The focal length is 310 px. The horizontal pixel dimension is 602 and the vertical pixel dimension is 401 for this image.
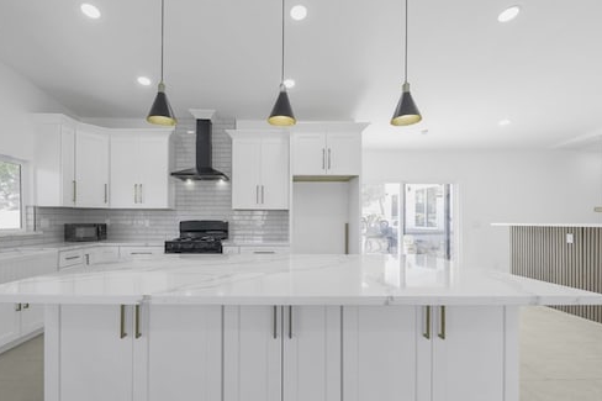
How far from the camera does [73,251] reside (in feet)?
10.5

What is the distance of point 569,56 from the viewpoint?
344 centimetres

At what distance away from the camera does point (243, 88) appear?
365 cm

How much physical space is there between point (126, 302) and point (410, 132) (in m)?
5.21

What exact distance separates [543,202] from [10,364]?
337 inches

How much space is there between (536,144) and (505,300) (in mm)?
6513

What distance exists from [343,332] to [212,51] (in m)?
2.69

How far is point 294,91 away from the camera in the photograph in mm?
3768

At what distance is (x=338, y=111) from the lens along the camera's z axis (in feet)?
14.6

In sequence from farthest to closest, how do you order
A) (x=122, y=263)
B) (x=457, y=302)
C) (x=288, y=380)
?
(x=122, y=263)
(x=288, y=380)
(x=457, y=302)

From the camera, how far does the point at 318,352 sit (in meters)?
1.55

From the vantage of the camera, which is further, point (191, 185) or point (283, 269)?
point (191, 185)

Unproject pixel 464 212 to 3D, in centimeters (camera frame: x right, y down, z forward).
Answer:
(322, 28, 666)

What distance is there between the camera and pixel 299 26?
2.71m

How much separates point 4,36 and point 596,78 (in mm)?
5992

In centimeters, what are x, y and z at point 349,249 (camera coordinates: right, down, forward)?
(68, 73, 461)

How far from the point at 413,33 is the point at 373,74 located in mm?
644

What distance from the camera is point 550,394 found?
7.27 ft

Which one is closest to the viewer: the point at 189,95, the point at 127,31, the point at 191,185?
the point at 127,31

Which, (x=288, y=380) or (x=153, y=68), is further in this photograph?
(x=153, y=68)

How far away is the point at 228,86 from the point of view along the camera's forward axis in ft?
11.9

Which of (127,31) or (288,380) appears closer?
(288,380)

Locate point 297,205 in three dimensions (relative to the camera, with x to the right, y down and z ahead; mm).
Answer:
(-79, 90, 4863)
